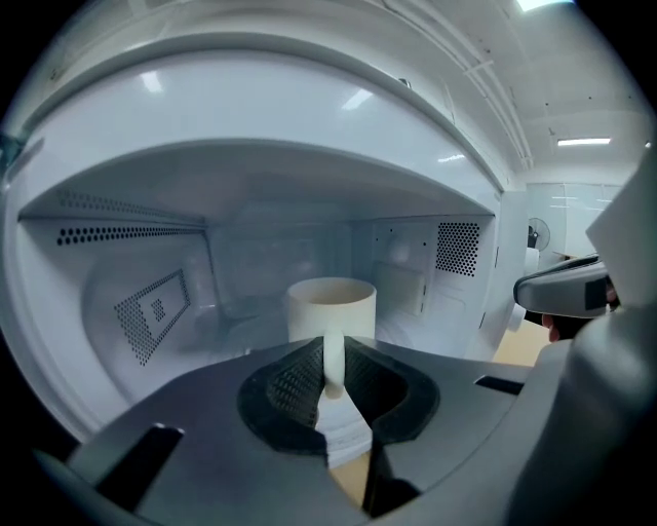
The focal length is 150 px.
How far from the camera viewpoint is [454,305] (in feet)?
0.482

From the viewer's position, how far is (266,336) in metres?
0.206

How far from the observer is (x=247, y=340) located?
193 mm

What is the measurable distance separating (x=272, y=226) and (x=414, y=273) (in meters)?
0.234

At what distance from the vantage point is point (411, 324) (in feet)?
0.675

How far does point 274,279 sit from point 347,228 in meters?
0.179

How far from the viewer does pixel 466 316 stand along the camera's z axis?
0.133m

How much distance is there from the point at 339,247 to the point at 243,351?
0.251 m

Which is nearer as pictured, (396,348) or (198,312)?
(396,348)

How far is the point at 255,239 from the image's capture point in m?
0.250

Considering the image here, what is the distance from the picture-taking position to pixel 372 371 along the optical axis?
0.068 metres

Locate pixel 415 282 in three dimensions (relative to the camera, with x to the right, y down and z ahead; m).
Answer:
(0.118, 0.027, 0.198)

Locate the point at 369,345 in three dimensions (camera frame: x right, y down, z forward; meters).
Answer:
(0.024, 0.051, 0.086)

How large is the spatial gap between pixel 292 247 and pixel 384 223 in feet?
0.551

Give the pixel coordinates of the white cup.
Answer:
(332, 305)

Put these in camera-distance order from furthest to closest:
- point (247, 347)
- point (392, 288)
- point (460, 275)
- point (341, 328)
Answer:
point (392, 288) → point (247, 347) → point (460, 275) → point (341, 328)

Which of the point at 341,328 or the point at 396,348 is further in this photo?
the point at 341,328

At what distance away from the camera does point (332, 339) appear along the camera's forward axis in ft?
0.324
